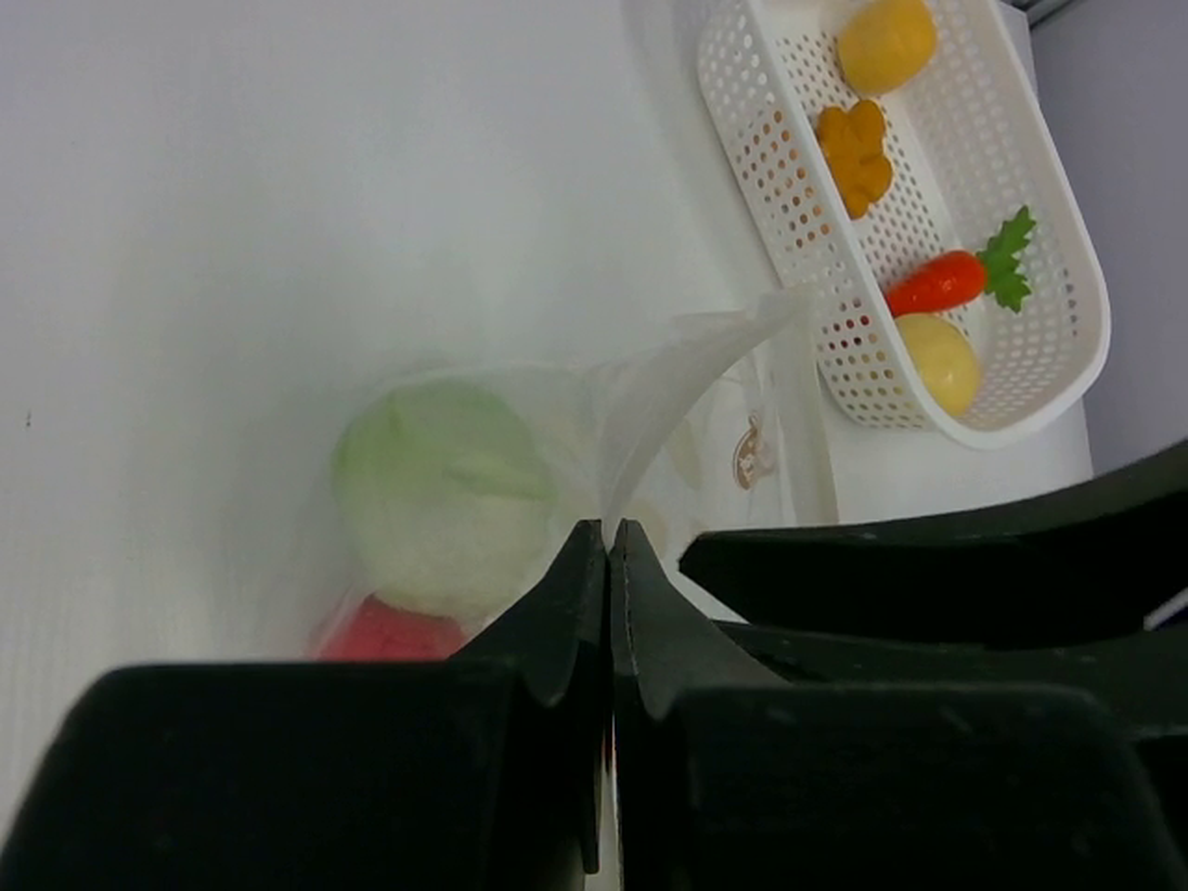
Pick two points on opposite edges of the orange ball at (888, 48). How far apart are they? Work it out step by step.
True size ≈ 6.8 cm
Opposite edges: (836, 48), (936, 48)
Size in the image = 936 - 836 = 100 px
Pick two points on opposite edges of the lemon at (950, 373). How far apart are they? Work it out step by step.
True size ≈ 6.5 cm
Opposite edges: (921, 314), (968, 407)
Size in the image = sqrt((968 - 921)^2 + (407 - 314)^2) = 104 px
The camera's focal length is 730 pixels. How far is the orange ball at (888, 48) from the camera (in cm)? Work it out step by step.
Depth = focal length * true size / size in the image = 730 * 6.8 / 100 = 49.6 cm
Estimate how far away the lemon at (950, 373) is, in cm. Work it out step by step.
Depth = focal length * true size / size in the image = 730 * 6.5 / 104 = 45.6 cm
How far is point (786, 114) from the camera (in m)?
0.402
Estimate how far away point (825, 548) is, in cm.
15.8
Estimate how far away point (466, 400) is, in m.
0.361
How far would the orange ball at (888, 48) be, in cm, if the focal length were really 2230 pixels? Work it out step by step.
Depth = focal length * true size / size in the image = 2230 * 6.8 / 100 = 151.6 cm
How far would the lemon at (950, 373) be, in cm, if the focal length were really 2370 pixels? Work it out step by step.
Depth = focal length * true size / size in the image = 2370 * 6.5 / 104 = 148.1 cm
